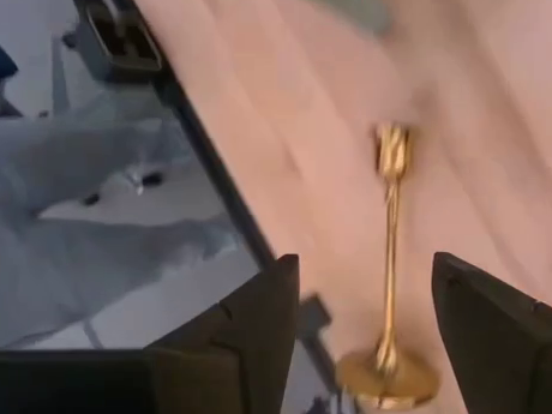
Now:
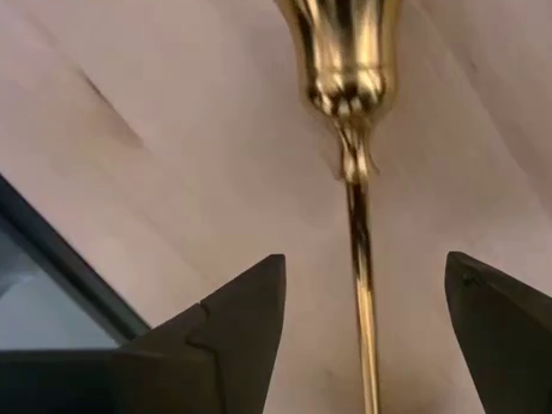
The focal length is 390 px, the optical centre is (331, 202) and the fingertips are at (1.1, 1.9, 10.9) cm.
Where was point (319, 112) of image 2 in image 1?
[379, 176]
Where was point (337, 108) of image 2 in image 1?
[387, 176]
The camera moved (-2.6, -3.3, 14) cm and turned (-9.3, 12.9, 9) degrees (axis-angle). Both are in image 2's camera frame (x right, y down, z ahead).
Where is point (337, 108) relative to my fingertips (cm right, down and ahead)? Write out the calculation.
Match in image 1: (387, 176)
Lens distortion: small
Without the rotation = (387, 176) rotated by (9.3, -12.9, -9) degrees = (289, 110)
Shift in x = 289 - 337 = -48 px
Pixels from centre = 289 - 331 = -42 px
Depth = (focal length × move right - pixels from centre × move ahead) / shift = (390 × (-2.6) - (-42) × 14) / (-48) = (-1014 - (-588)) / (-48) = -426 / (-48) = 8.9 cm
Right of the camera = (x - centre x) × depth / focal length = (337 - 331) × 8.9 / 390 = 0.1 cm
Down from the camera = (y - centre y) × depth / focal length = (108 - 202) × 8.9 / 390 = -2.1 cm
Offset = (right, down, depth) - fingertips = (0.1, -2.1, 8.9) - (1.1, 1.9, 10.9) = (-1.0, -4.0, -2.0) cm
Would the fingertips close on that exact spot? no
